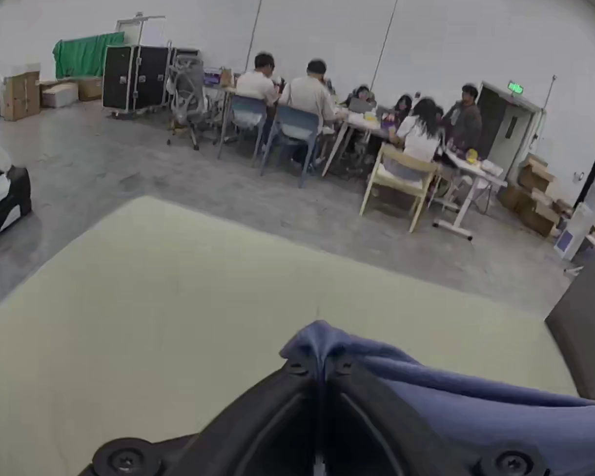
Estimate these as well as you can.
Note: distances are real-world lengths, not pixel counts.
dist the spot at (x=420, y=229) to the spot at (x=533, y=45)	5.13 m.
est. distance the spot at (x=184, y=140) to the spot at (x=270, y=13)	3.32 m.
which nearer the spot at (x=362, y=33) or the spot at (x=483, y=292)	The spot at (x=483, y=292).
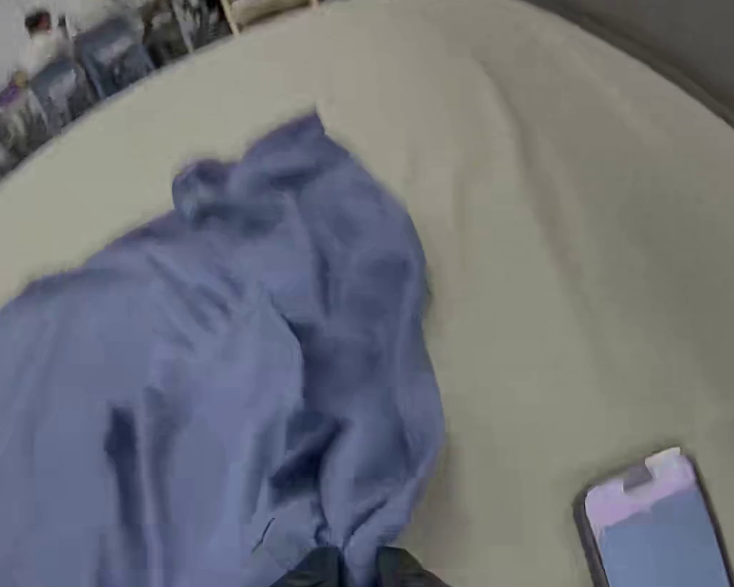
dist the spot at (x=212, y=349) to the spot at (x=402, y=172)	0.24 m.
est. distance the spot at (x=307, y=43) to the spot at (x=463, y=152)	0.56 m.
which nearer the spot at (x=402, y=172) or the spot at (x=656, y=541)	The spot at (x=656, y=541).
